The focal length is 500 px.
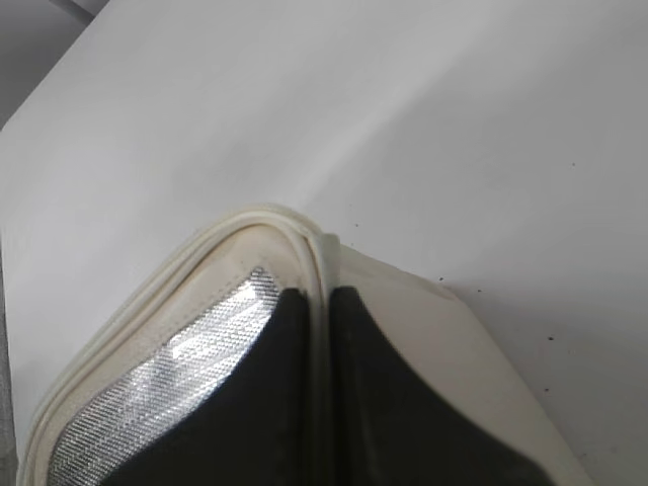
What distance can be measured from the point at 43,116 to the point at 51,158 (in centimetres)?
7.1

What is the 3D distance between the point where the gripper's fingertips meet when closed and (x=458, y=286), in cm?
12.6

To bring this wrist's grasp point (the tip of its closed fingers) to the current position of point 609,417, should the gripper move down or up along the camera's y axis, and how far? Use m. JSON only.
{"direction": "down", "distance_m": 0.046}

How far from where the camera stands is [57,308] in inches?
16.84

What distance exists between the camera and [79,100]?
1.668 ft

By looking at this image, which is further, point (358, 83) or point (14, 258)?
point (14, 258)

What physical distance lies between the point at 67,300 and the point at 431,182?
1.086 feet

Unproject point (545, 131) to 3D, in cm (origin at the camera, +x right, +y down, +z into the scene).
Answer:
(9.9, -4.2, 22.6)

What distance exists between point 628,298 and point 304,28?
0.833 feet

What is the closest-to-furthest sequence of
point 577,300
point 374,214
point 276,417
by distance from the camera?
point 276,417 < point 577,300 < point 374,214

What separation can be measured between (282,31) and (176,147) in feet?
0.396

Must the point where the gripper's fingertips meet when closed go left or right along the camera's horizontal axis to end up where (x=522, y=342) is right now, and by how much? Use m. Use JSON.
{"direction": "right", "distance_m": 0.083}

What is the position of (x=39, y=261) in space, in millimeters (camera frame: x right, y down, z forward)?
(-267, 35, 468)

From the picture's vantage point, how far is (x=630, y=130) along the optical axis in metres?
0.206

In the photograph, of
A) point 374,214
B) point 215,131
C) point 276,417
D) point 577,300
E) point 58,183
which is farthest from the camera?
point 58,183

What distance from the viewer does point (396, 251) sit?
0.254 m

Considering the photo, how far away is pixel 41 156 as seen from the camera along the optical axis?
52.7 cm

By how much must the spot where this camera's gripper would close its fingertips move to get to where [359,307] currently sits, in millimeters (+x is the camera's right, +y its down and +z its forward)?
(8, -8, -16)

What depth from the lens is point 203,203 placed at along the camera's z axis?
0.352 metres

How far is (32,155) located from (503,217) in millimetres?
510

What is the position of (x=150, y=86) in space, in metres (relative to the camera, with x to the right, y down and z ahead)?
(-0.153, -0.120, 0.435)

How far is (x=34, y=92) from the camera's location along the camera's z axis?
0.582 metres

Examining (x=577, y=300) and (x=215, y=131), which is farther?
(x=215, y=131)

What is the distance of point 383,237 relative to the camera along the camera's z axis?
0.855 feet

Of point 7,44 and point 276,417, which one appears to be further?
point 7,44

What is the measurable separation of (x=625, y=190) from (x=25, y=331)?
47.3cm

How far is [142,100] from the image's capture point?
0.436m
